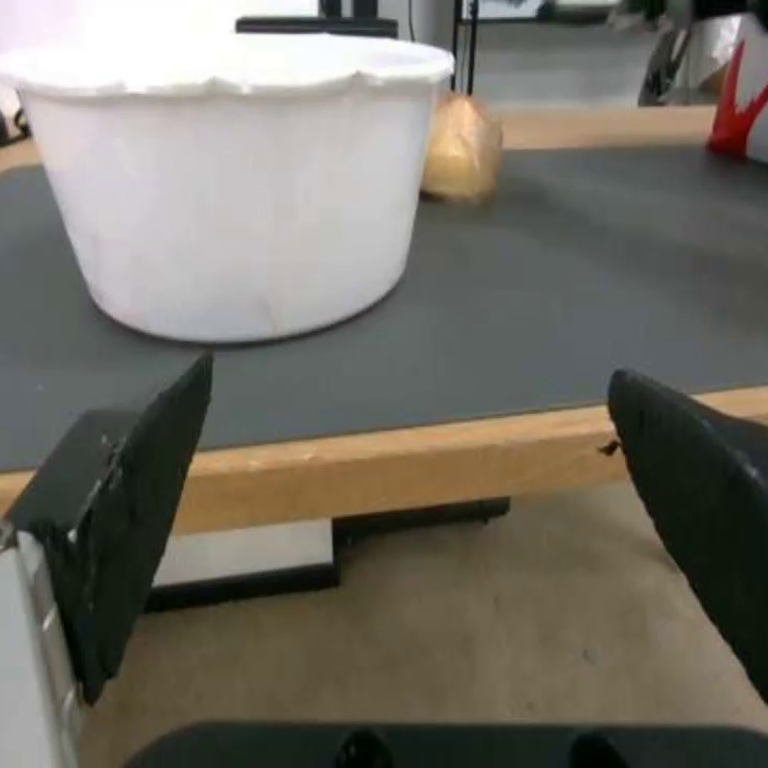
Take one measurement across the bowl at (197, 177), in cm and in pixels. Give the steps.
True span: about 17.7 cm
Endpoints: (40, 157), (416, 206)
Span in the image = sqrt((416 - 40)^2 + (206 - 157)^2) = 379 px
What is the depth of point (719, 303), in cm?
29.1
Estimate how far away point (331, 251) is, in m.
0.240
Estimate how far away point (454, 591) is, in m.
1.156
